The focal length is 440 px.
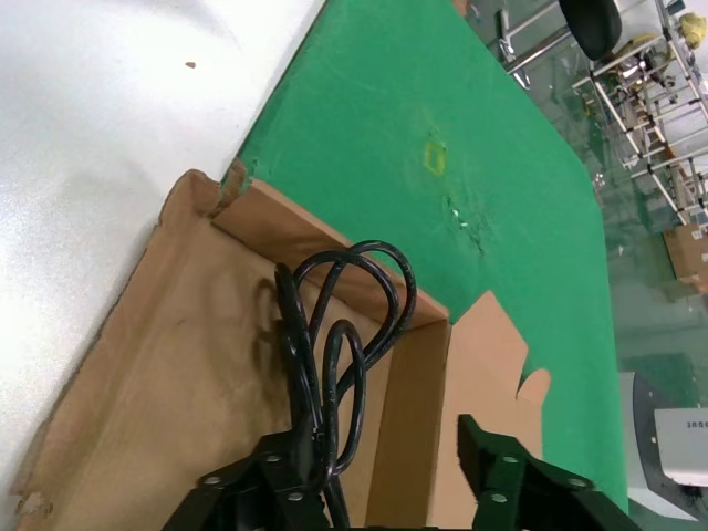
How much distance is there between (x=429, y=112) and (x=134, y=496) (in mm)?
444

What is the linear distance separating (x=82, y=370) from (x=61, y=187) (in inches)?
4.51

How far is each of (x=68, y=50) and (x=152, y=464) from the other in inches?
9.40

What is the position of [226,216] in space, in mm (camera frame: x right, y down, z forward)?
(-78, -31, 258)

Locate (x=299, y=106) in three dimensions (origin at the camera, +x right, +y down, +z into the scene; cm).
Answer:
(-4.7, -13.1, 35.2)

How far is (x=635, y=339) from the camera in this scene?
3041mm

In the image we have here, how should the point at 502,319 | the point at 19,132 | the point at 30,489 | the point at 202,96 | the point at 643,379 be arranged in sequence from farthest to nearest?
the point at 643,379 → the point at 502,319 → the point at 202,96 → the point at 19,132 → the point at 30,489

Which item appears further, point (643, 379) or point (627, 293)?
point (627, 293)

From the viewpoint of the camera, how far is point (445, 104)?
20.36 inches

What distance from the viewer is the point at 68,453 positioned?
0.553 ft

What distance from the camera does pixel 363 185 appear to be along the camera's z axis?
0.379 m

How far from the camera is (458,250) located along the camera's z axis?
0.448 m

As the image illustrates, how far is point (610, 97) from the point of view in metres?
3.963

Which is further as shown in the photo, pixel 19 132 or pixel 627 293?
pixel 627 293

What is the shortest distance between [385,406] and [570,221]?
0.500 m

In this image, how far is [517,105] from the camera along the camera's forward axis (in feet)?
2.176

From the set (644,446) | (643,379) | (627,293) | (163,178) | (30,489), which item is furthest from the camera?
(627,293)

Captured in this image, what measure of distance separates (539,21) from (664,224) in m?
2.500

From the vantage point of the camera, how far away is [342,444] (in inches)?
11.44

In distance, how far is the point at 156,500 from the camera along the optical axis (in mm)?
211

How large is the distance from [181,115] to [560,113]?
12.424 feet

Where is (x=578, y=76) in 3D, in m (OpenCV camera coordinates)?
(2.063, -1.781, 3.995)

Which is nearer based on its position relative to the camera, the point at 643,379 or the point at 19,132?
the point at 19,132
